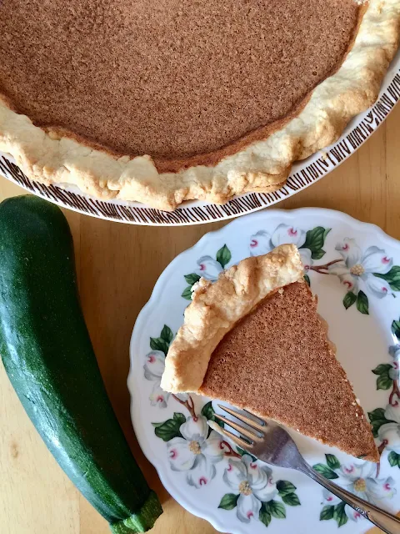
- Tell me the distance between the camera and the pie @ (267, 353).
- 43.5 centimetres
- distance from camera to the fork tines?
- 44.1 centimetres
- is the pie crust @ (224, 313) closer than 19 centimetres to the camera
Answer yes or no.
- No
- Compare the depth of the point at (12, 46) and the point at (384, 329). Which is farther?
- The point at (384, 329)
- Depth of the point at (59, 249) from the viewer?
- 43.3 centimetres
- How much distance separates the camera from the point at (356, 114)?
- 36.9 centimetres
